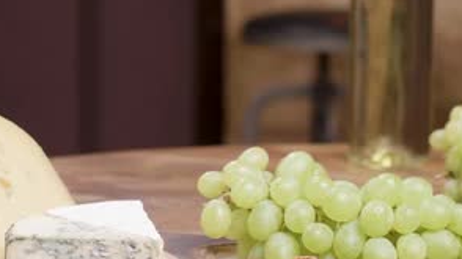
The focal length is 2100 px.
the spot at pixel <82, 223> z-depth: 4.1 feet
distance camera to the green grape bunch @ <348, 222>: 4.2 feet
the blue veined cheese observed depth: 4.0 feet
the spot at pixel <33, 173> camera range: 4.5 feet
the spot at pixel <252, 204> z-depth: 4.3 feet
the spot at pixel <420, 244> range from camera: 4.2 feet
